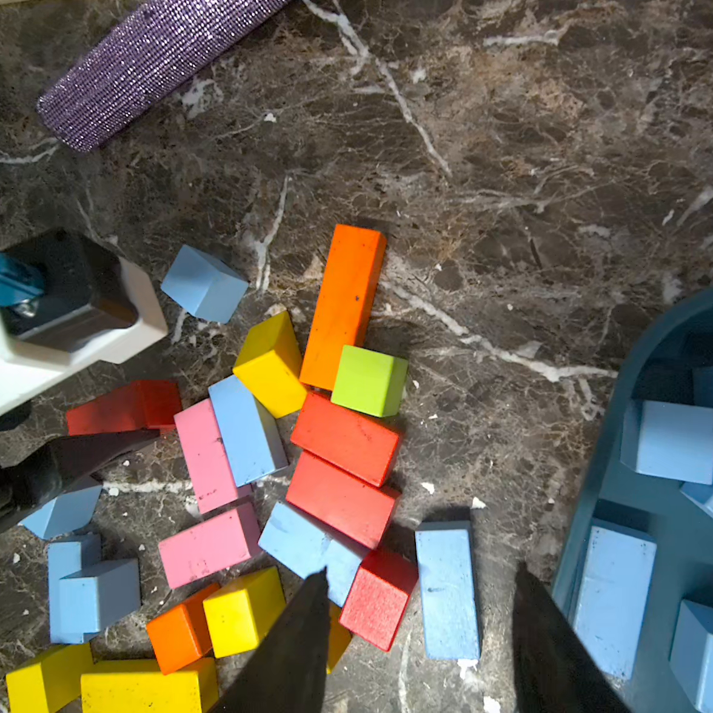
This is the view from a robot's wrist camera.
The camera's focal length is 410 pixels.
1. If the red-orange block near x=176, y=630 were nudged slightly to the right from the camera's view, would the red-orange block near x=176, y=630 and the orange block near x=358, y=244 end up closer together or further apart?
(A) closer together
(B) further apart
A
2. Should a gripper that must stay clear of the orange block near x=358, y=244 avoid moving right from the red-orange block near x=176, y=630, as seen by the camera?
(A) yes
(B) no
A
